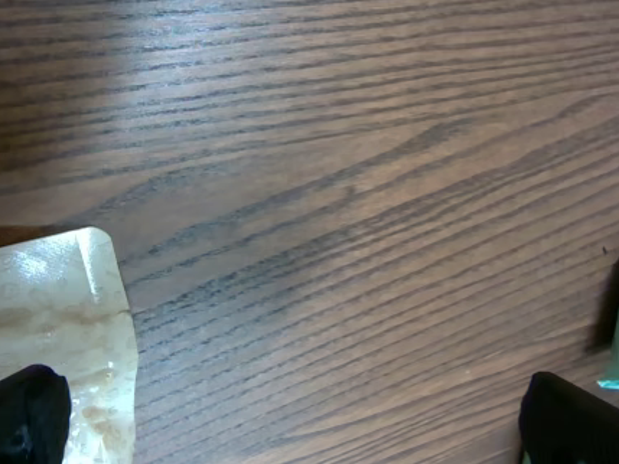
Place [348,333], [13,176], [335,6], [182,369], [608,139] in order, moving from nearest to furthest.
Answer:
[13,176], [335,6], [182,369], [348,333], [608,139]

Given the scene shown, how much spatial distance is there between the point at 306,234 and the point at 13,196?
91 millimetres

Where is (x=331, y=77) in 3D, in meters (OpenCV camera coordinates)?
(0.007, -0.050, 0.150)

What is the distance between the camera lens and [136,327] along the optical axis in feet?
0.50

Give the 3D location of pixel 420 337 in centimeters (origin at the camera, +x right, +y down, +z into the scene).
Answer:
(4.9, 4.7, 20.8)

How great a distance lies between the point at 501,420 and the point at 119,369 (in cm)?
20.7

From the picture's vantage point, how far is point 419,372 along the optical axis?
8.51 inches

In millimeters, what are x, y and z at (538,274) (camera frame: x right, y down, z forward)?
(109, 20, 226)

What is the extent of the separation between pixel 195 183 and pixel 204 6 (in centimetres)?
5.1

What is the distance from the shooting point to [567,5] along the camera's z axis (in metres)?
0.18

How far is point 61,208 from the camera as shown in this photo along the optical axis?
0.427ft

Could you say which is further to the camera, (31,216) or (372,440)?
(372,440)

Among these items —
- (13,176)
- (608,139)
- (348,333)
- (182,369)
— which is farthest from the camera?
(608,139)

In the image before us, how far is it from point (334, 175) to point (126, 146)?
0.224 ft

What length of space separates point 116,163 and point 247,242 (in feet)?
0.16

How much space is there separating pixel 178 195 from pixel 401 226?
8.6 centimetres

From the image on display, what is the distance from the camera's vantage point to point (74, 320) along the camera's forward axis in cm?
13.1

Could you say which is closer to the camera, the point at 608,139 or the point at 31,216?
the point at 31,216

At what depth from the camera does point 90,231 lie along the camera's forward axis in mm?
134

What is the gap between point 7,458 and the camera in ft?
0.26

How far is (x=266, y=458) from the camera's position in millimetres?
196

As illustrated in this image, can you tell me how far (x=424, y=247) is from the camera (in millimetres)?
191

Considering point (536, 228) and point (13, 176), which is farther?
point (536, 228)
